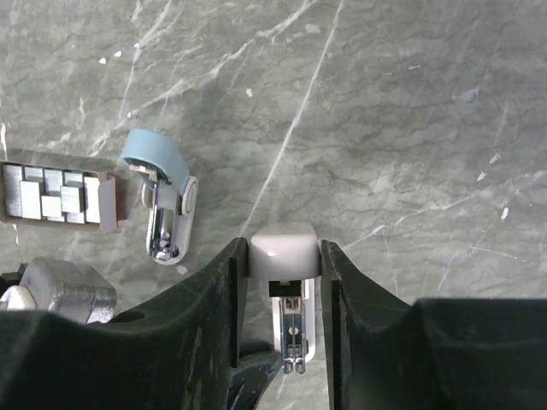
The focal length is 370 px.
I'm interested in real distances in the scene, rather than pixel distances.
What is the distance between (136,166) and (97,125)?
3.25 inches

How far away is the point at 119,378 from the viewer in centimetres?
5.4

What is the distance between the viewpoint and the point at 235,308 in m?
0.121

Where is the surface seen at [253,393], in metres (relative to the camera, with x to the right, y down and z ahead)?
(-0.013, 0.124, 0.246)

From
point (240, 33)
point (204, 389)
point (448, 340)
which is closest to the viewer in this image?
point (448, 340)

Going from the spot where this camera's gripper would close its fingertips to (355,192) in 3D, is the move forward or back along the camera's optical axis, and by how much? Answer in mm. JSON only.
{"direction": "forward", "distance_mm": 97}

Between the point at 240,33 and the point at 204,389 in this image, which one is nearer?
the point at 204,389

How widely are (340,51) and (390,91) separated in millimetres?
40

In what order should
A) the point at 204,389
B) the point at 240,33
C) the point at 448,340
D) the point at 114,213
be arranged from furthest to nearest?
the point at 114,213 > the point at 240,33 > the point at 204,389 > the point at 448,340

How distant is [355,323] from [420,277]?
0.211m

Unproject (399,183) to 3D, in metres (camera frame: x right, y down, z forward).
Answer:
(0.084, -0.015, 0.242)

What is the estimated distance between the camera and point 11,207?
25.9 cm

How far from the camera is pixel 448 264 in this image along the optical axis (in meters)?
0.253

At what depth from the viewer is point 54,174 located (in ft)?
0.832

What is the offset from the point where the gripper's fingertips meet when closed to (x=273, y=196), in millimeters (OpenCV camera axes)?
(-5, -23, 102)

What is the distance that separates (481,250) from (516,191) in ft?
0.152

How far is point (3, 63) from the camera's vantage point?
9.64 inches

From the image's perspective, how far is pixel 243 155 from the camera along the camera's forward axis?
0.808ft

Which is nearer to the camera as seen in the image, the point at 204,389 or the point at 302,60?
the point at 204,389

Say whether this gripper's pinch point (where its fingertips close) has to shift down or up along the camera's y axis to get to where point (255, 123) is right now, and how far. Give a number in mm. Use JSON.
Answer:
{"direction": "up", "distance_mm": 71}

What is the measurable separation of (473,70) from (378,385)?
0.227 m

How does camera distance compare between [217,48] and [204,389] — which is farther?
[217,48]

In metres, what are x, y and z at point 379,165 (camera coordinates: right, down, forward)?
(0.071, -0.026, 0.240)

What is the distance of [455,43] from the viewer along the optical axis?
0.219 meters

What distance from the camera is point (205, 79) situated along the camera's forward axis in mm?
237

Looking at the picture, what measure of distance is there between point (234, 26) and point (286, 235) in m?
0.147

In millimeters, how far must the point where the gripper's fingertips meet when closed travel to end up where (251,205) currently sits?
108
